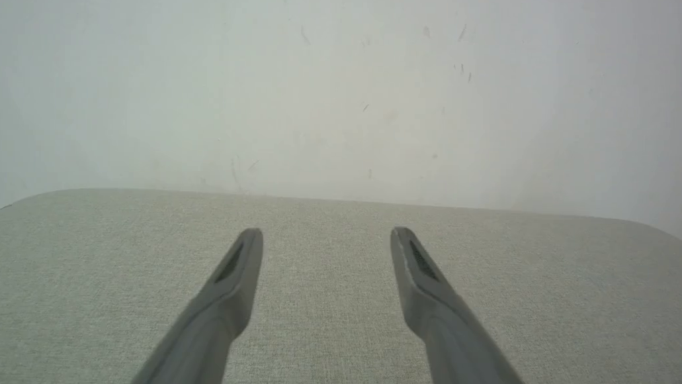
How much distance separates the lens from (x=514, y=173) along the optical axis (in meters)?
0.672

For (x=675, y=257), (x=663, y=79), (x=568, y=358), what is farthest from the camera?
(x=663, y=79)

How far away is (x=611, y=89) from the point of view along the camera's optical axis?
611 millimetres

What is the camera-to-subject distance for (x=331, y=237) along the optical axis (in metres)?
0.373

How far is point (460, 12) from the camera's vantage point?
0.525 metres

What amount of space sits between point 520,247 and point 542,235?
7.0 centimetres

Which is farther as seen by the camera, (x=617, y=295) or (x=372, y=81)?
(x=372, y=81)

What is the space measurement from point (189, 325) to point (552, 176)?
78.5 cm

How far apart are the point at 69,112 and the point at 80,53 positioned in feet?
0.340

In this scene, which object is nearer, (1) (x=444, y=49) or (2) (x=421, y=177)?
(1) (x=444, y=49)

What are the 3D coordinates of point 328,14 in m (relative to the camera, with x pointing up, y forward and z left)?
(0.278, 0.508, 0.020)

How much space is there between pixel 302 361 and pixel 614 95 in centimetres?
74.7

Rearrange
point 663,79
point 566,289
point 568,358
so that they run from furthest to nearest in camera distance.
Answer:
point 663,79
point 566,289
point 568,358

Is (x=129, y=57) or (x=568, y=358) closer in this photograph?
(x=568, y=358)

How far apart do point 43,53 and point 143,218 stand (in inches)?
14.17

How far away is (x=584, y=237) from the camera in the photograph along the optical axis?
18.17 inches

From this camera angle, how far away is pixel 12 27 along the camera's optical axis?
0.466 metres

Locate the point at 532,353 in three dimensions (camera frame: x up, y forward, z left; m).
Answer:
(-0.127, 0.253, -0.151)

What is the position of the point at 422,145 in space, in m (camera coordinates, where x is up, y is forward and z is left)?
(0.089, 0.623, -0.155)

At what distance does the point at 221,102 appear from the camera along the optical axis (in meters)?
0.551

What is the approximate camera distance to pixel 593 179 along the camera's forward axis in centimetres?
70.2

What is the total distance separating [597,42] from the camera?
568 mm

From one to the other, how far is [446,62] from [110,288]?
0.564 meters
